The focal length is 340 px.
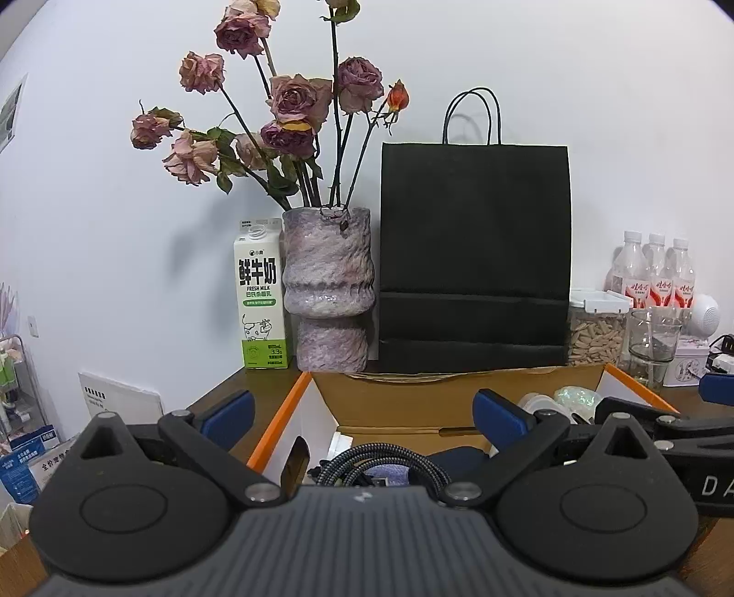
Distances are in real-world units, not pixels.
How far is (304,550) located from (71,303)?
45.03 inches

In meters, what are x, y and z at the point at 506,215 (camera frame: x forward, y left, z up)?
(0.396, -0.180, 0.116)

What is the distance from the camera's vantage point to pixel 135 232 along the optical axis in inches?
25.78

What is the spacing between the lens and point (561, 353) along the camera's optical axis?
0.408 meters

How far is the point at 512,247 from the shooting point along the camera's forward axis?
0.401 m

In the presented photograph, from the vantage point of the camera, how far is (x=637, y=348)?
0.379 metres

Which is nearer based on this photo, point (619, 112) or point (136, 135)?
point (136, 135)

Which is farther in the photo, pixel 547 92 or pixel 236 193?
pixel 236 193

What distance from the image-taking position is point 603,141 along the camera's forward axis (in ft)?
1.398

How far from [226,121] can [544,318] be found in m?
0.641

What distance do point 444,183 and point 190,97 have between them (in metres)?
0.572

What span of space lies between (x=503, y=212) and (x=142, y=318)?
780mm

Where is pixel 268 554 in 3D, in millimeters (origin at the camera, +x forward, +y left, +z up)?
(42, 15, -38)

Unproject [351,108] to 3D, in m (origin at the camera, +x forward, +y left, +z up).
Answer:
(0.353, 0.015, 0.232)

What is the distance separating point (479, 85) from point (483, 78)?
0.058ft

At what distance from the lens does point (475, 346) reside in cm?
43.4

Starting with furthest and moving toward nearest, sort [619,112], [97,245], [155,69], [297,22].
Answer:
[97,245]
[155,69]
[297,22]
[619,112]

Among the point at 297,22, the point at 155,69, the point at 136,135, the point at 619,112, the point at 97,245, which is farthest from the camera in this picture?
the point at 97,245

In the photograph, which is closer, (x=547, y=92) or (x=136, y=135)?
(x=136, y=135)

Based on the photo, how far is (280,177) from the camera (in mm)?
443

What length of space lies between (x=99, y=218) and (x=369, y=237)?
736mm

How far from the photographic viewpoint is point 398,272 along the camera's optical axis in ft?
1.444

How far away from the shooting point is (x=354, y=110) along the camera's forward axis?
355 mm
